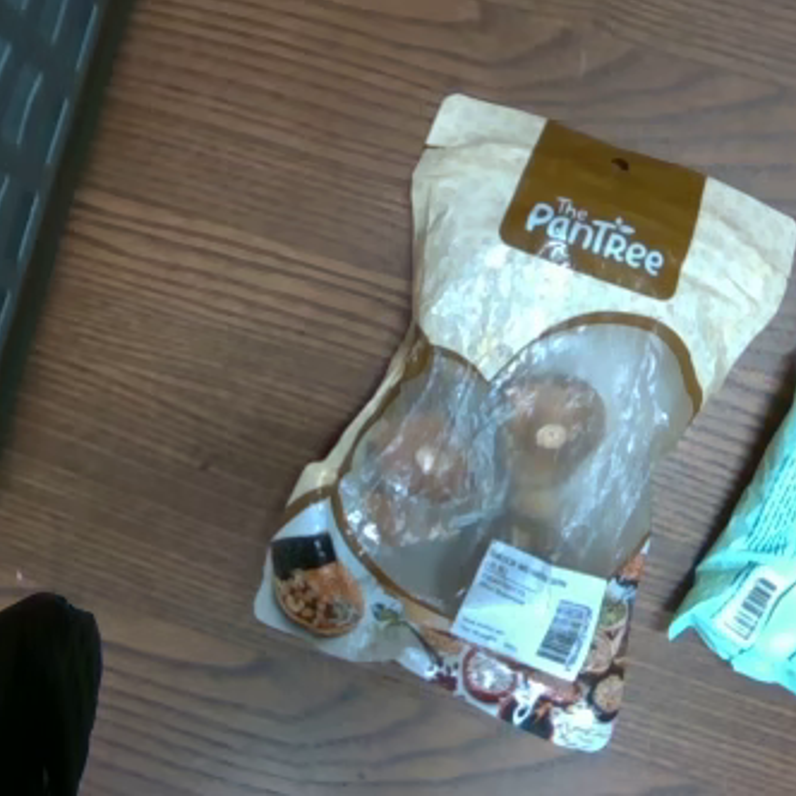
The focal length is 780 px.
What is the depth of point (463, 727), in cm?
31.1
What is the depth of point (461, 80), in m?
0.33
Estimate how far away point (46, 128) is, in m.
0.27
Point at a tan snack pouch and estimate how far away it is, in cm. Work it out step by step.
Location: (454, 559)
Endpoints: (424, 678), (630, 151)
Span in the image = √((630 - 424)² + (678 - 151)²) = 566 px
Physical span ≈ 21.8 cm
Distance = focal length × physical span / span in the image = 780 × 21.8 / 566 = 30.0 cm
